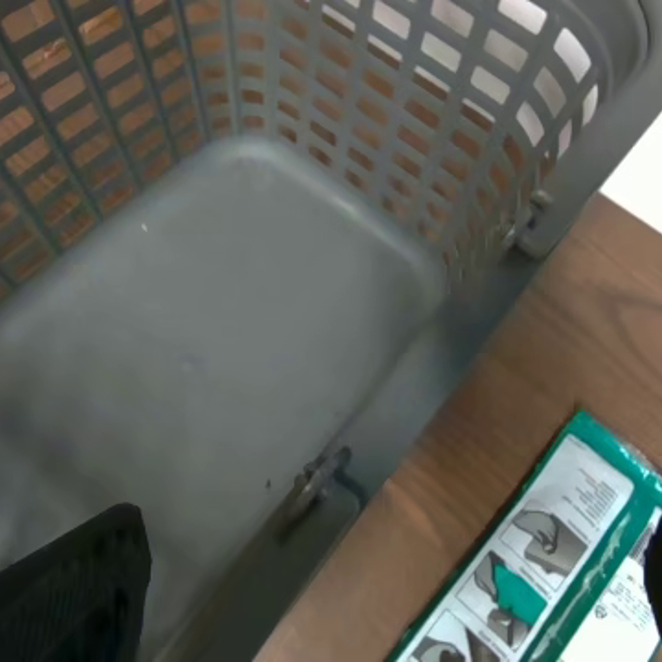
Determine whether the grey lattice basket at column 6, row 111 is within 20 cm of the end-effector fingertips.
No
